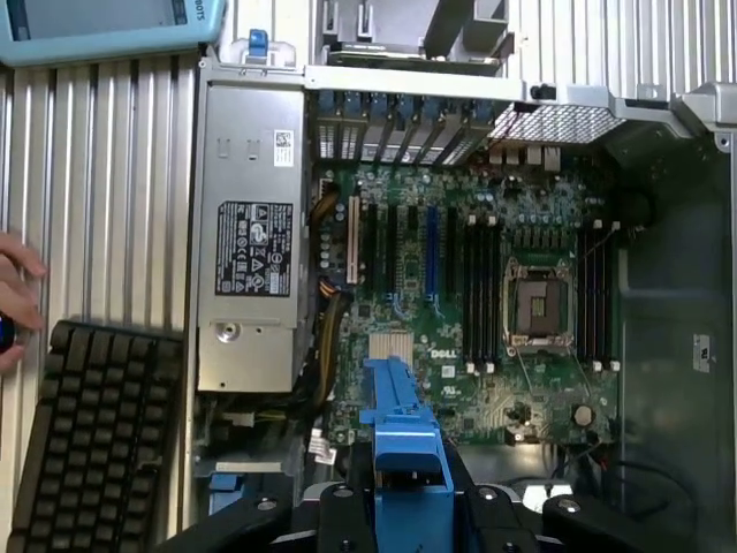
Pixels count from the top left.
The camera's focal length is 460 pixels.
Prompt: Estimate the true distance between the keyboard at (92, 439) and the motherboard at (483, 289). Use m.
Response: about 0.409 m

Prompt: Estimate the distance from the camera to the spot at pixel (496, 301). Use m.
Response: about 0.471 m

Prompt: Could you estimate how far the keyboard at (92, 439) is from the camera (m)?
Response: about 0.425 m

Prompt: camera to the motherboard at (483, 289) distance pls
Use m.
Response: about 0.471 m

